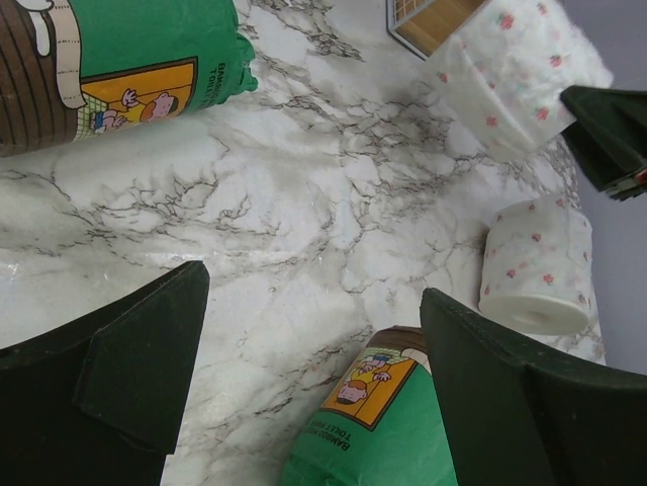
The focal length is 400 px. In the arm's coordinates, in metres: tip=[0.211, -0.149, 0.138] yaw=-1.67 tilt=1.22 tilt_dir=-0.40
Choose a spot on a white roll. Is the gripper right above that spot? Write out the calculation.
White roll: at (536, 288)
Where the gripper would land: (187, 315)
Error right in the image ≈ 0.314 m
Error up in the image ≈ 0.033 m
Image right, in the arm's axes = (cos(yaw), sin(yaw)) = (cos(-1.67), sin(-1.67)) = (-0.099, -0.995)
Image up, in the arm's axes = (-sin(yaw), cos(yaw)) = (0.995, -0.099)
Move = error right × image right + error up × image up = 0.314 × (-0.099, -0.995) + 0.033 × (0.995, -0.099) = (0.002, -0.316) m
New position = tip + move = (0.211, -0.149) + (0.002, -0.316) = (0.213, -0.465) m
Distance to move = √(0.002² + (-0.316)²) = 0.316 m
Lined up (within 0.02 m)? 0.316 ≥ 0.02, so no
